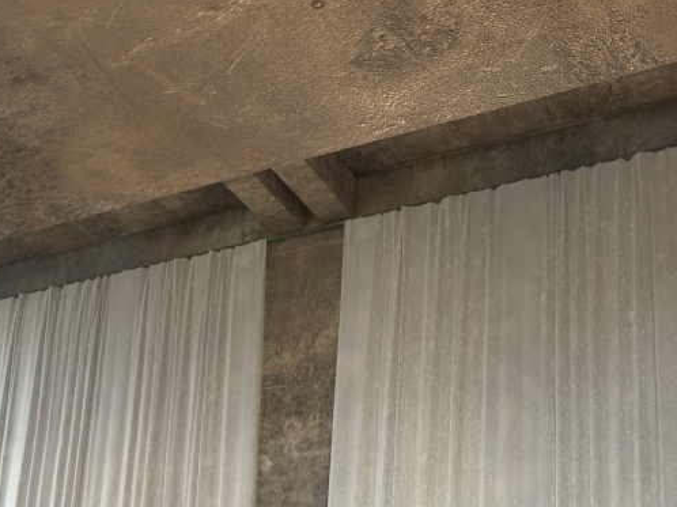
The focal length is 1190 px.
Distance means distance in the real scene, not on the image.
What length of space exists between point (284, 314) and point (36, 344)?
388 cm

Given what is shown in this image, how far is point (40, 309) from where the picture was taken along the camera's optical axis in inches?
659

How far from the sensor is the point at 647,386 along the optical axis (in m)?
12.4

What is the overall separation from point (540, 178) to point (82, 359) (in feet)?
20.8

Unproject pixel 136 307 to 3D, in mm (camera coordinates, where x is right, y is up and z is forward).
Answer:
(-2680, -697, 15902)

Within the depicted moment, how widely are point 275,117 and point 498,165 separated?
32.8 ft

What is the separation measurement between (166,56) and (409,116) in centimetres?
96

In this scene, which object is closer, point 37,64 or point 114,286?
point 37,64

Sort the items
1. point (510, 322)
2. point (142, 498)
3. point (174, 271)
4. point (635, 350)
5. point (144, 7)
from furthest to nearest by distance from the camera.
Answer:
point (174, 271), point (142, 498), point (510, 322), point (635, 350), point (144, 7)

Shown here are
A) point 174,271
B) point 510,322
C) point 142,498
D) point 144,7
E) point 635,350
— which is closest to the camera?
point 144,7

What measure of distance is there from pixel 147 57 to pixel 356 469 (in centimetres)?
935

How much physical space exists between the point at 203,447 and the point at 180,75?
10218 mm

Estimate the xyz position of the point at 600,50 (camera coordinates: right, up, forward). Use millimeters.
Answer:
(885, 673, 4433)

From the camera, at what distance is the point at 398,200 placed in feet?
49.1

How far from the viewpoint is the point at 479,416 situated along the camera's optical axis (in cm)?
1298

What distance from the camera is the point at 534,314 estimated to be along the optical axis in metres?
13.2

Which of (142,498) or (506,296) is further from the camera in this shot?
(142,498)

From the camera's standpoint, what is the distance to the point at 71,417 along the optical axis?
15585 millimetres

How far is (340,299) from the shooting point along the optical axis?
14684 millimetres

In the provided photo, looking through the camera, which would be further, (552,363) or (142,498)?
(142,498)

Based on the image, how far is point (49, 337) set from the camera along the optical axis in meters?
16.4

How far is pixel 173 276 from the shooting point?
15880 mm

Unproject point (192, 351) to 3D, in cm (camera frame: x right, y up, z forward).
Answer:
(-185, -122, 1515)
